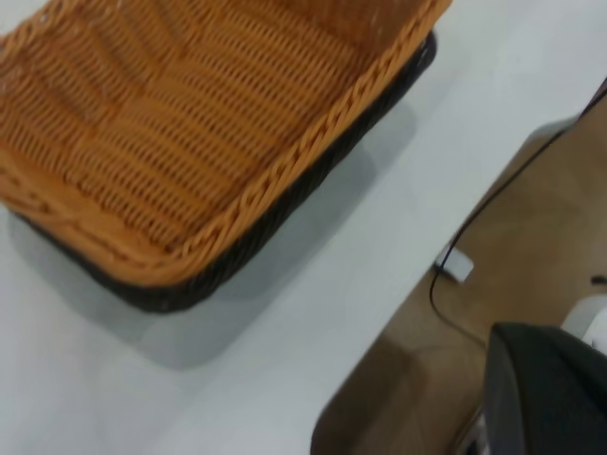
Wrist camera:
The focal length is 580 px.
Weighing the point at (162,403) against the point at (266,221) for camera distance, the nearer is the point at (266,221).
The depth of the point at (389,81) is 35.8 cm.
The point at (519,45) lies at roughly 53.1 cm from the camera.
